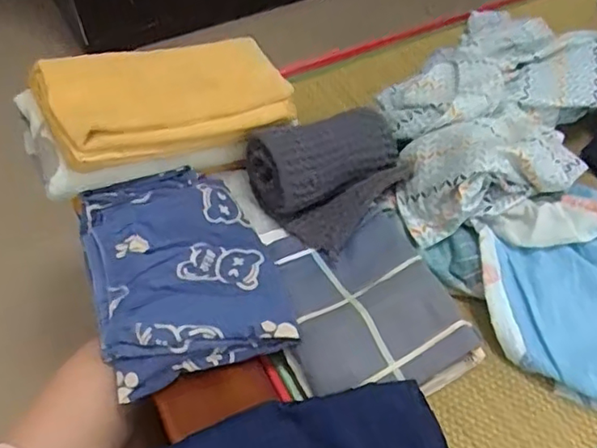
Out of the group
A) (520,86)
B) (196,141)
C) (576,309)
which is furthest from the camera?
(520,86)

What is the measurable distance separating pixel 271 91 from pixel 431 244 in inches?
11.70

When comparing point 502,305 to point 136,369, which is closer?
point 136,369

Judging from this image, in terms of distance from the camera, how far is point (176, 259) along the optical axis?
27.18 inches

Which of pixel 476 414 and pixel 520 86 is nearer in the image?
pixel 476 414

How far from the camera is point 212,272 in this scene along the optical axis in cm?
68.5

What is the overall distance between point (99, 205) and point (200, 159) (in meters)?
0.144

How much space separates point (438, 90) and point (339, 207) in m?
0.239

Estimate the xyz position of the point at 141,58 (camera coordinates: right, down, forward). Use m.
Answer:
(-0.202, -0.214, 0.761)

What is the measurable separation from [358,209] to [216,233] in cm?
18.2

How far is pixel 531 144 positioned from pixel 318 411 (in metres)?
0.420

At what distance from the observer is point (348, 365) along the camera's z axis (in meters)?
0.643

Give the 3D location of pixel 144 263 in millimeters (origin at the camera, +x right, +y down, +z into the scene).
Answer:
(-180, 46, 687)

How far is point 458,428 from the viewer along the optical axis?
2.113 ft

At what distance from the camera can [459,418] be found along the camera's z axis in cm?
65.2

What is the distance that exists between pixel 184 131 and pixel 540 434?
1.758 feet

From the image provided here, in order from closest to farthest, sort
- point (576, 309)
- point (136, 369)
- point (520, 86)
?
point (136, 369)
point (576, 309)
point (520, 86)

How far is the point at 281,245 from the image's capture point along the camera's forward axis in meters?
0.750

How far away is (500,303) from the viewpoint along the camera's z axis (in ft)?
2.272

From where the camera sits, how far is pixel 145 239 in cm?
70.4

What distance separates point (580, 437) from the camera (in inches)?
25.06

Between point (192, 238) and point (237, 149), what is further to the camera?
point (237, 149)

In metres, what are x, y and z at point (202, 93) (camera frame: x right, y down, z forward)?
(-0.124, -0.169, 0.764)
